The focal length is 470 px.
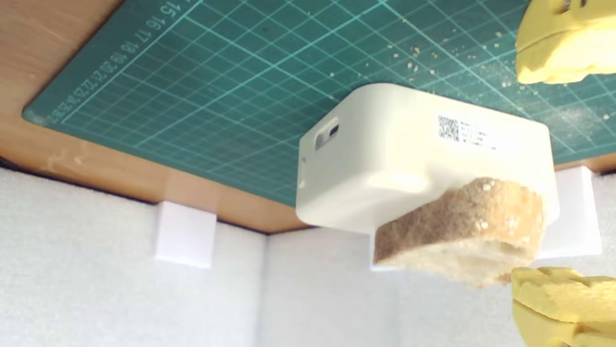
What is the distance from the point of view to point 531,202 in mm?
249

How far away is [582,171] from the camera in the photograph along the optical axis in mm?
393

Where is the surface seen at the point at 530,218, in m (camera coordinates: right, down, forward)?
(0.110, 0.022, 0.249)

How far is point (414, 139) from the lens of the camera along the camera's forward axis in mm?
275

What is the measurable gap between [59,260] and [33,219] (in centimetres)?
4.8

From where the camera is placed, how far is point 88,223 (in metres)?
0.486

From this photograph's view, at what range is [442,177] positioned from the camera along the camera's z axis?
276 mm

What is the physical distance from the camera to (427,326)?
461mm

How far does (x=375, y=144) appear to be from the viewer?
0.882 ft

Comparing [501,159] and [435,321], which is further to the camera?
[435,321]

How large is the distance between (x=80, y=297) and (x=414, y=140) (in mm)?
379

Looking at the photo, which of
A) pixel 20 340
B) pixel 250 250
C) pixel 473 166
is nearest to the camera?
pixel 473 166

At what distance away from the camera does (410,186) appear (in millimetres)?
270

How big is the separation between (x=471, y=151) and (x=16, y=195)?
1.356 feet

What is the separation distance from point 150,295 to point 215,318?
95 millimetres

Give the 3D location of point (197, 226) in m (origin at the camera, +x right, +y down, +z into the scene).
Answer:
(-0.135, 0.065, 0.566)

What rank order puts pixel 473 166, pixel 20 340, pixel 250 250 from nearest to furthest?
pixel 473 166 → pixel 20 340 → pixel 250 250

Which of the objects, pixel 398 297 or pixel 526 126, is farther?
pixel 398 297

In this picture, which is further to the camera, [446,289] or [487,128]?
[446,289]

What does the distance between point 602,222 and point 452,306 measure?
14.0cm

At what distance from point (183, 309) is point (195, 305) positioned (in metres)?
0.017

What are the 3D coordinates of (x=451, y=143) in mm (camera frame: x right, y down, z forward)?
(83, -17, 284)

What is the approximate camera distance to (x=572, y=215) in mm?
388
